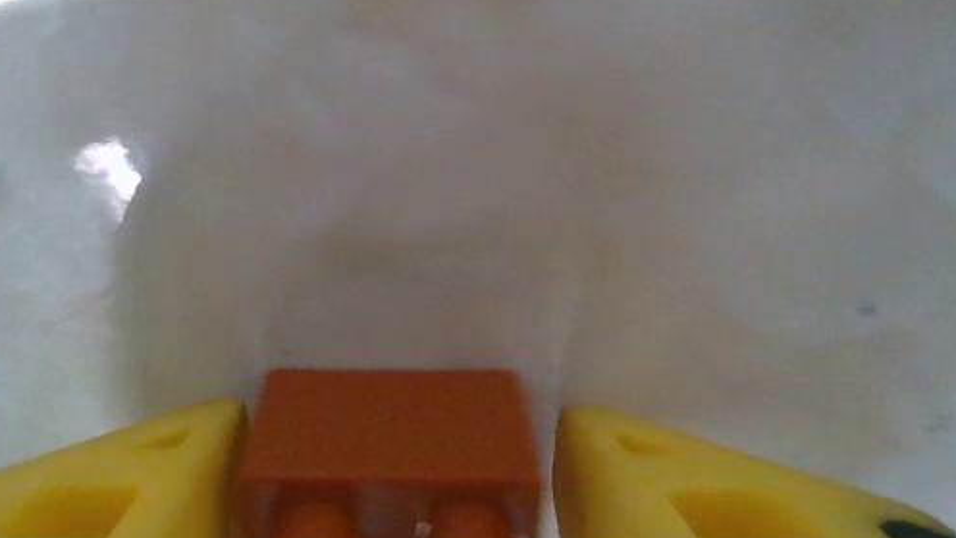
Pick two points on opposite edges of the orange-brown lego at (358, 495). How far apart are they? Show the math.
Physical size ≈ 3.0 cm
Opposite edges: (239, 495), (538, 495)
Apparent size = 538 - 239 = 299 px
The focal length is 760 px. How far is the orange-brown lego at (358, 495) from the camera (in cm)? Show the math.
Distance = focal length × physical size / apparent size = 760 × 3.0 / 299 = 7.6 cm
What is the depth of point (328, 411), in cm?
8.6
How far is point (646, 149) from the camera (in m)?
0.085
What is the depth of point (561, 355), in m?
0.094
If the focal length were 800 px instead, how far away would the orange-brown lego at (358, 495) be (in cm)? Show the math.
Distance = focal length × physical size / apparent size = 800 × 3.0 / 299 = 8.0 cm
